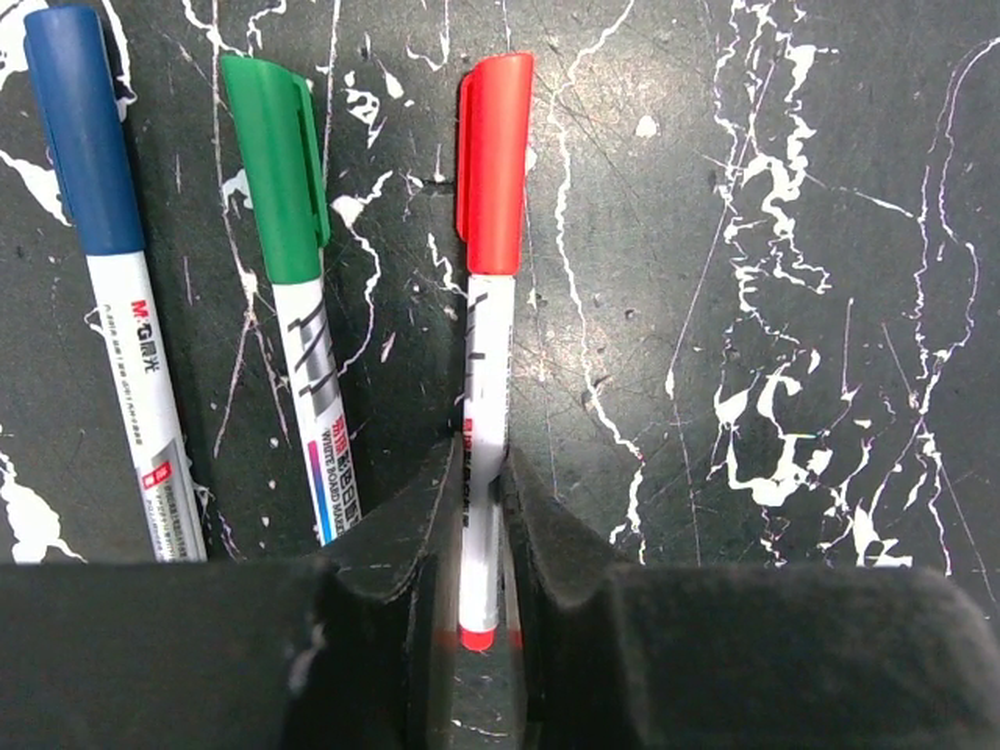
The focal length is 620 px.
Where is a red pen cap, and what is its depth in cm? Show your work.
Location: (494, 100)
Edge pixels: (483, 274), (498, 55)
Size in the image = √((498 − 483)² + (274 − 55)²) = 220 px
True size ≈ 4.0 cm
Depth = focal length × true size / size in the image = 620 × 4.0 / 220 = 11.3 cm
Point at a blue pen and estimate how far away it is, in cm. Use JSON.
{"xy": [64, 39], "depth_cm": 10.4}
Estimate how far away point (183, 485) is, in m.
0.137
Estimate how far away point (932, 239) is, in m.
0.150
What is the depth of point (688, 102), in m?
0.131
